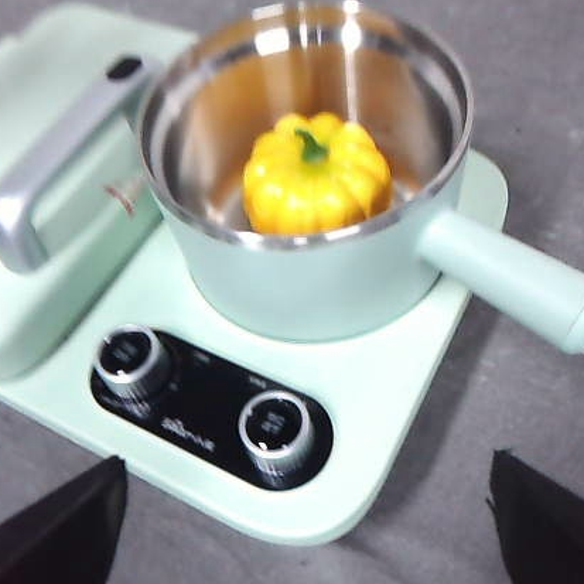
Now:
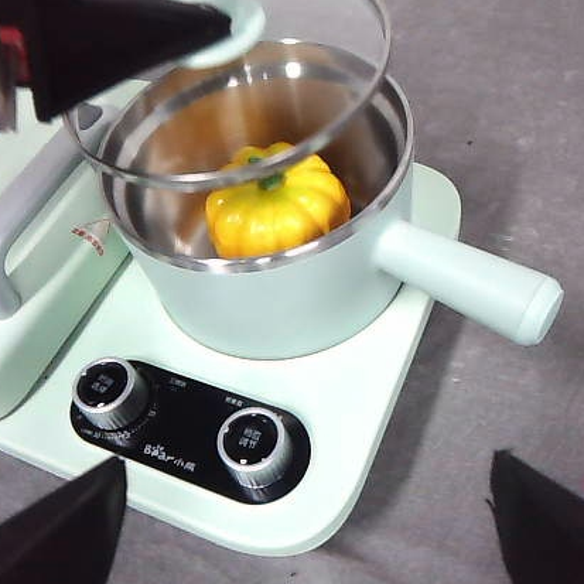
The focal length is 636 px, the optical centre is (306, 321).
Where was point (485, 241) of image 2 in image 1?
[529, 236]
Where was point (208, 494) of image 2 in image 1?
[224, 475]
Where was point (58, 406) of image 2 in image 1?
[77, 370]
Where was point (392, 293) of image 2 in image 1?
[429, 282]
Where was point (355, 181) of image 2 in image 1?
[402, 162]
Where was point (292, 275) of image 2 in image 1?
[329, 257]
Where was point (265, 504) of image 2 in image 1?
[282, 490]
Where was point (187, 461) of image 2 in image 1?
[205, 439]
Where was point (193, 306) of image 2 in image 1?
[224, 280]
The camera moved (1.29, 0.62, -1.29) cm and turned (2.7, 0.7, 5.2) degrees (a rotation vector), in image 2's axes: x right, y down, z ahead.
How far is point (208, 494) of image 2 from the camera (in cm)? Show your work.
In image 1: (224, 475)
Lens distortion: small
Without the rotation = (224, 475) rotated by (-2.7, -0.7, -5.2) degrees = (231, 515)
Parallax in x = 231 − 208 = 23 px
Pixels from centre = 231 − 306 = -75 px
Depth = (focal length × move right − pixels from centre × move ahead) / parallax = (636 × 1.29 − (-75) × (-1.29)) / 23 = (820.44 − 96.75) / 23 = 723.69 / 23 = 31.5 cm
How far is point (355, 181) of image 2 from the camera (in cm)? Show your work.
In image 1: (402, 162)
Lens distortion: small
Without the rotation = (402, 162) rotated by (-2.7, -0.7, -5.2) degrees = (380, 186)
Parallax in x = 380 − 355 = 25 px
Pixels from centre = 380 − 306 = 74 px
Depth = (focal length × move right − pixels from centre × move ahead) / parallax = (636 × 1.29 − 74 × (-1.29)) / 25 = (820.44 − (-95.46)) / 25 = 915.9 / 25 = 36.6 cm
